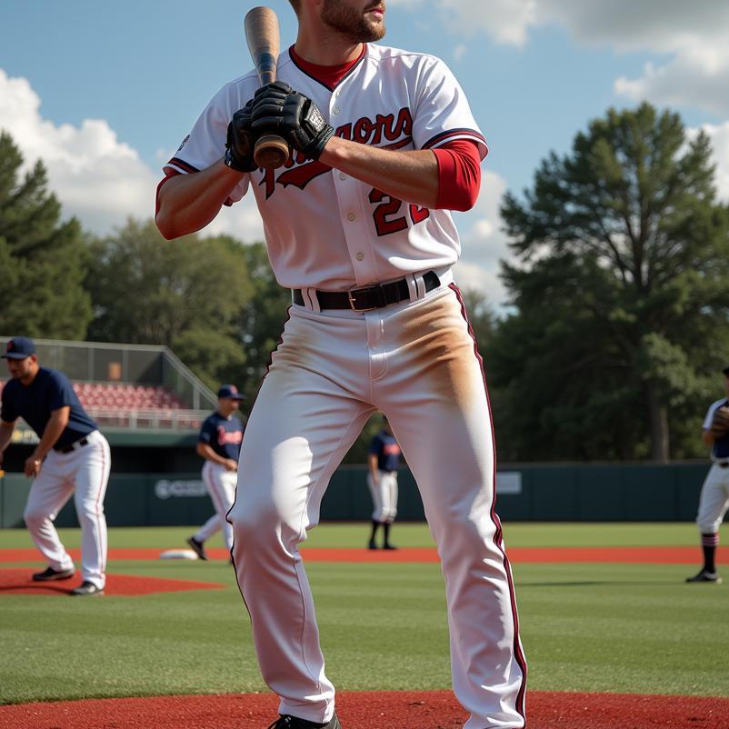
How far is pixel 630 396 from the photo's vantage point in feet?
151

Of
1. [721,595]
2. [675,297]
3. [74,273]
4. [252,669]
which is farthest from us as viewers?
[74,273]

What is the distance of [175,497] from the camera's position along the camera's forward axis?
31030 millimetres

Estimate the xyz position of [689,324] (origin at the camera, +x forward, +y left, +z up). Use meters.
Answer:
(47.06, -13.83, 1.72)

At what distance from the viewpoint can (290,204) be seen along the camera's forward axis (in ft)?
11.2

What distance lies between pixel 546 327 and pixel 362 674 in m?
43.8

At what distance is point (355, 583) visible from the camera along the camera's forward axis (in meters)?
11.3

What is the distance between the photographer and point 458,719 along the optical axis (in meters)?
4.19

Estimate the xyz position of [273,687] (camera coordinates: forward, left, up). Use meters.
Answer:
(3.43, 0.29, -1.01)

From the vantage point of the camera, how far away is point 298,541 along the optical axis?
332 cm

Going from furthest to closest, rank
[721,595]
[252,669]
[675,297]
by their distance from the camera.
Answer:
[675,297]
[721,595]
[252,669]

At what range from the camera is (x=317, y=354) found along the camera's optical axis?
134 inches

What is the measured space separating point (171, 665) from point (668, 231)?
45.0 meters

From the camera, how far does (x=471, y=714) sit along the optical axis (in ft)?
10.8

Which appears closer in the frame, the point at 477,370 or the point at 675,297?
the point at 477,370

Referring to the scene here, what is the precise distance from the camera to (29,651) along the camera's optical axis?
6.23 m

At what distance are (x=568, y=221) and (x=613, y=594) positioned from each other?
40556 mm

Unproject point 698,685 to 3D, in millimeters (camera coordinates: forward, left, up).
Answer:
(5143, -1559, -1500)

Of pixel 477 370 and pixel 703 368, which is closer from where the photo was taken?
pixel 477 370

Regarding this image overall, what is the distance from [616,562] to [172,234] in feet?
41.8

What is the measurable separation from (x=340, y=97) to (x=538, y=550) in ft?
50.0

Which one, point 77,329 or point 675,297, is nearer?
point 675,297

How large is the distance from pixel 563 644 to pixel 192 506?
25.1 meters
